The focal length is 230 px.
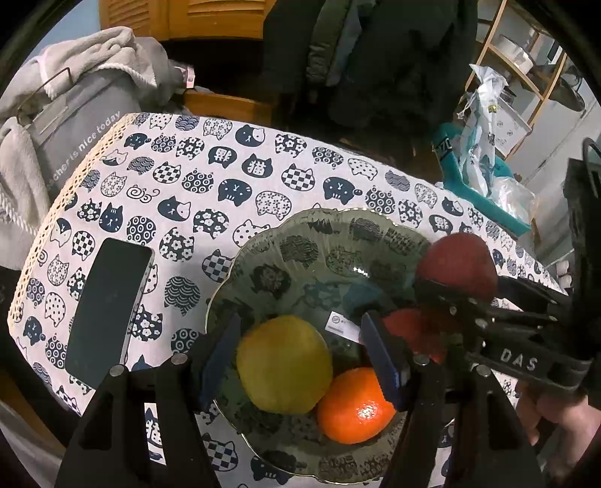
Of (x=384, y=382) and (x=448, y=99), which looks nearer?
(x=384, y=382)

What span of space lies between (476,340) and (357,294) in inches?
6.12

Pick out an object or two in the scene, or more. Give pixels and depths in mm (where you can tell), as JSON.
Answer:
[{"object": "black phone", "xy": [107, 307], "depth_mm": 164}, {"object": "yellow fruit", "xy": [284, 364], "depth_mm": 135}, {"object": "large dark red apple", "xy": [456, 262], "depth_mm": 129}, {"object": "patterned glass bowl", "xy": [319, 225]}, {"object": "bag", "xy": [75, 112]}]

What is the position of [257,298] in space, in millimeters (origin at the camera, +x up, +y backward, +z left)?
(-44, -217, 40)

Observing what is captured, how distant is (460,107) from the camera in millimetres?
332

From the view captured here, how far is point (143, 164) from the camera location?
24.1cm

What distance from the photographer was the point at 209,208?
0.24 meters

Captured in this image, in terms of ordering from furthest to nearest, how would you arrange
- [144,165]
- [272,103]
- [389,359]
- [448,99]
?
[272,103], [448,99], [144,165], [389,359]

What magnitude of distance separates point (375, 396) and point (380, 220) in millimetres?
175

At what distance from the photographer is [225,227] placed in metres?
0.24

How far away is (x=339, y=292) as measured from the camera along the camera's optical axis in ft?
0.77

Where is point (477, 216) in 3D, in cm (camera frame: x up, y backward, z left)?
(6.0, -28.9, -29.1)

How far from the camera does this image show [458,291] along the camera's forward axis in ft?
0.38

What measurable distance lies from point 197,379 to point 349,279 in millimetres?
197

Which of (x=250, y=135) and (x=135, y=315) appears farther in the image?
(x=250, y=135)

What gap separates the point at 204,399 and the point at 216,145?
29.2 cm

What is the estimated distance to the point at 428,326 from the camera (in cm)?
15.4

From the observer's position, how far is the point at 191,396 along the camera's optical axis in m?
0.06
